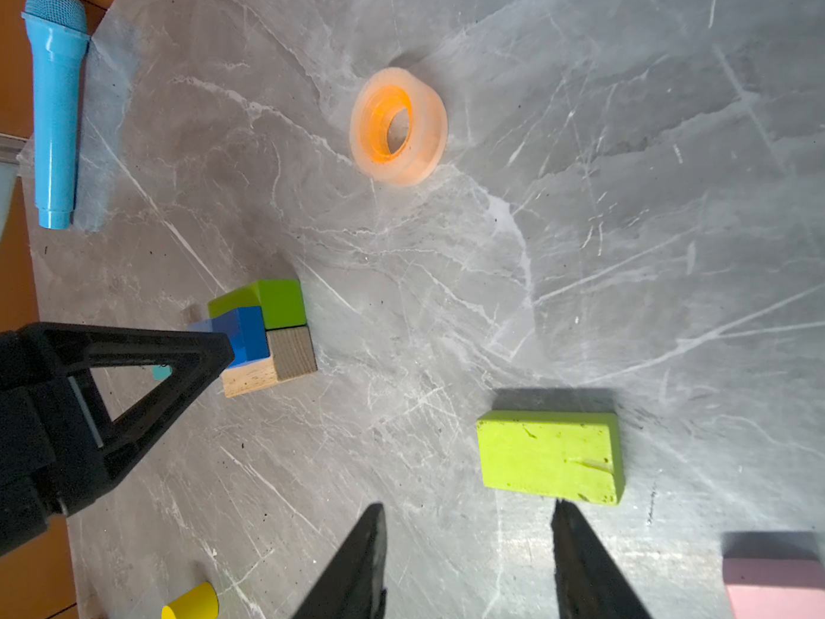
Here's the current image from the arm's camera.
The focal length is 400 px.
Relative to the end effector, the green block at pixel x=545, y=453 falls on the right.
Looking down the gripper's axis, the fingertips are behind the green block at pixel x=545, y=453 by 61 millimetres.
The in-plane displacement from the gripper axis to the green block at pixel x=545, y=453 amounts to 33 millimetres right and 44 millimetres down.
